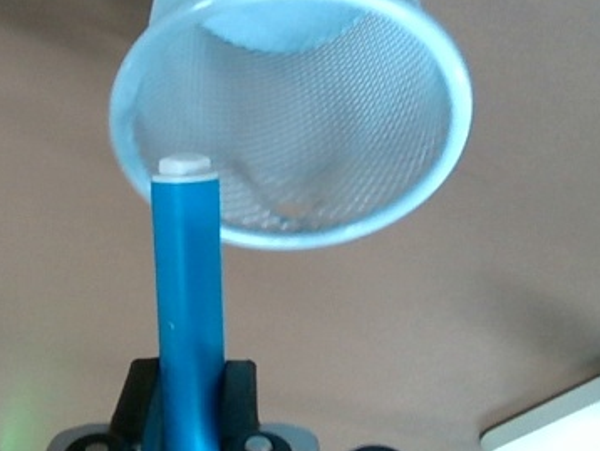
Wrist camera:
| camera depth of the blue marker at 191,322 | 0.144 meters |
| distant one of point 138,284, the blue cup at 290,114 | point 138,284 |
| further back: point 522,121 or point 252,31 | point 522,121 |
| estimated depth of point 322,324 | 0.405 meters |
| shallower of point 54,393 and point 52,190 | point 52,190 |
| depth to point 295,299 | 0.384 meters |
